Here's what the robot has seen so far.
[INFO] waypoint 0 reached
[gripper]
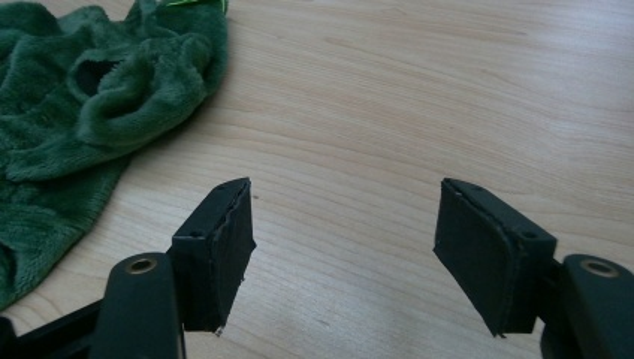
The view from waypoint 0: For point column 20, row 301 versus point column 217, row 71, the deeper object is point column 217, row 71.
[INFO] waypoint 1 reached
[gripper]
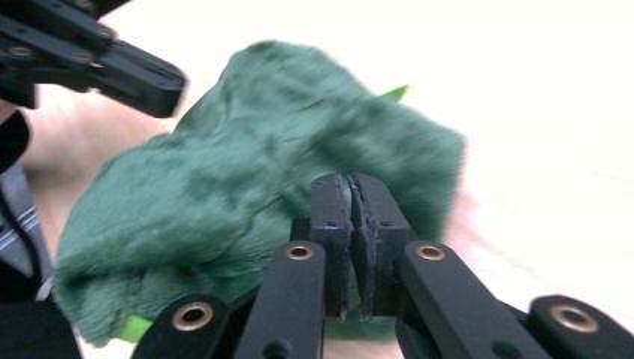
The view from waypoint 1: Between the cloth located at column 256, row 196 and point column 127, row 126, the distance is 20.0 centimeters.
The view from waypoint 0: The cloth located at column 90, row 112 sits 15.7 centimeters from the camera.
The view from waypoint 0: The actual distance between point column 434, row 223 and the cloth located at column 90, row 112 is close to 17.4 centimeters.
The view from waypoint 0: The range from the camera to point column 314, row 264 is 14.5 centimeters.
